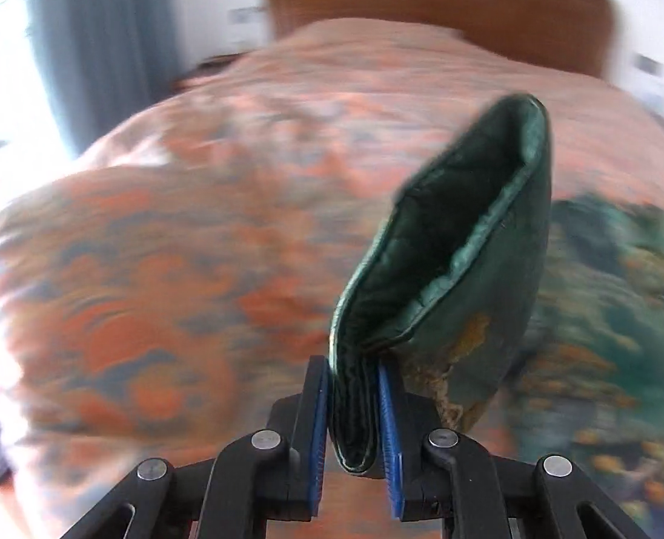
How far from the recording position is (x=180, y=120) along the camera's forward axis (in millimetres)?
719

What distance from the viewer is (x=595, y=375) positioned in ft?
0.93

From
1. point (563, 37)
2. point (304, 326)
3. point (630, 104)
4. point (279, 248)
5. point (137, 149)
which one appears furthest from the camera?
point (563, 37)

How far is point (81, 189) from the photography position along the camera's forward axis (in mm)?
304

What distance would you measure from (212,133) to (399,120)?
0.39 meters

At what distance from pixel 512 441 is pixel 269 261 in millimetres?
325

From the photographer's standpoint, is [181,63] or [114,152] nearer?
[114,152]

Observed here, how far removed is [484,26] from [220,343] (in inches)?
71.36

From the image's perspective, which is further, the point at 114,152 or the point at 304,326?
the point at 114,152

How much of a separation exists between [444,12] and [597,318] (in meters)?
1.66

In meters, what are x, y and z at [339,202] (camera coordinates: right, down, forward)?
(0.010, -0.094, 0.522)

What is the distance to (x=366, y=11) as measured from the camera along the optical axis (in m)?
1.47

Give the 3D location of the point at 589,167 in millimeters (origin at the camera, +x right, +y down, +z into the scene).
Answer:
(505, -204, 588)

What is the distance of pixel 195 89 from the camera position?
1035mm

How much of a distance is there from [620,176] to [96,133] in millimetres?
1981

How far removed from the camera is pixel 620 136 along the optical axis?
0.78 metres

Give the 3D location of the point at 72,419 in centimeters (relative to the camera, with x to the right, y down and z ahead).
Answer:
(-17.9, 10.2, 19.4)

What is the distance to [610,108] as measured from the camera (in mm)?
973

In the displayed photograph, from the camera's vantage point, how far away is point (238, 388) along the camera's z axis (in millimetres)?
287

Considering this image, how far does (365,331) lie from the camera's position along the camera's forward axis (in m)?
0.10

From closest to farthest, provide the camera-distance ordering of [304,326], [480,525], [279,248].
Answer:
[480,525] → [304,326] → [279,248]

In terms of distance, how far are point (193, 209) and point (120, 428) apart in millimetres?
245

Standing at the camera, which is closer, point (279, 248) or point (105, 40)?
point (279, 248)
